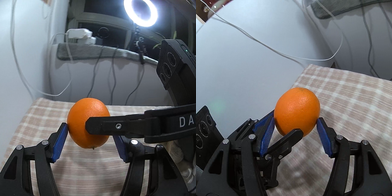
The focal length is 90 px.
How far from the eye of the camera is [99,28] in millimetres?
928

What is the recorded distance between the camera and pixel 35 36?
0.688 feet

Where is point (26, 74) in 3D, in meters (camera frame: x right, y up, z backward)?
(-0.218, 0.073, -0.214)

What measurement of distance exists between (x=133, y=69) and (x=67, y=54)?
13.42 inches

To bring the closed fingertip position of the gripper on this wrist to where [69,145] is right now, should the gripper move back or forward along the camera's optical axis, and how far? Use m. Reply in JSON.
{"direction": "forward", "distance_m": 0.047}

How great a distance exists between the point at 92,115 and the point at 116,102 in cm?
46.4

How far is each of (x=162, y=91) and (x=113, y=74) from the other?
41.0cm

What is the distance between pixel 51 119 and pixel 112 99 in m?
0.384

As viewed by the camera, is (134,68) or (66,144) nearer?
(66,144)

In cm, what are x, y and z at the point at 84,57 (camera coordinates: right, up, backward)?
(-5.7, 18.4, -39.6)

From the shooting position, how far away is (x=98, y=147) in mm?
184

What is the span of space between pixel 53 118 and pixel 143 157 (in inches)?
9.33

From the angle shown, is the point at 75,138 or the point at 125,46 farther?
the point at 125,46

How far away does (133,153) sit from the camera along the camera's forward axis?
63mm

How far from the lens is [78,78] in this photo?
45.2 cm

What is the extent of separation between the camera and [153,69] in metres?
0.464

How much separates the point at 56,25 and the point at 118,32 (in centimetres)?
92.3

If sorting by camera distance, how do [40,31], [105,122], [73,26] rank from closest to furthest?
1. [105,122]
2. [40,31]
3. [73,26]

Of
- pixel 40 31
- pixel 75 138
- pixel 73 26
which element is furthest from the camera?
pixel 73 26

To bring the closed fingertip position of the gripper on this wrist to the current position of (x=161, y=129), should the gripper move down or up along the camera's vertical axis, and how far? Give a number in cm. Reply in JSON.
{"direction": "up", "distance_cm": 1.8}

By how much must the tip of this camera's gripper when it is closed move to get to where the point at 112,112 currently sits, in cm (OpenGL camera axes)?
(6.0, -0.8, -16.7)

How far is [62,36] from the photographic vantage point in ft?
1.496

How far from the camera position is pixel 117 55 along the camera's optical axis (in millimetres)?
401

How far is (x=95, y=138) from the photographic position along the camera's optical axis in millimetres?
101

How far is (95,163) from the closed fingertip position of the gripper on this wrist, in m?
0.094

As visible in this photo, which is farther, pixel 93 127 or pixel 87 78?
pixel 87 78

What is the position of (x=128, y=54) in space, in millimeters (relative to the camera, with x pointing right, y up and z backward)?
(153, 211, -404)
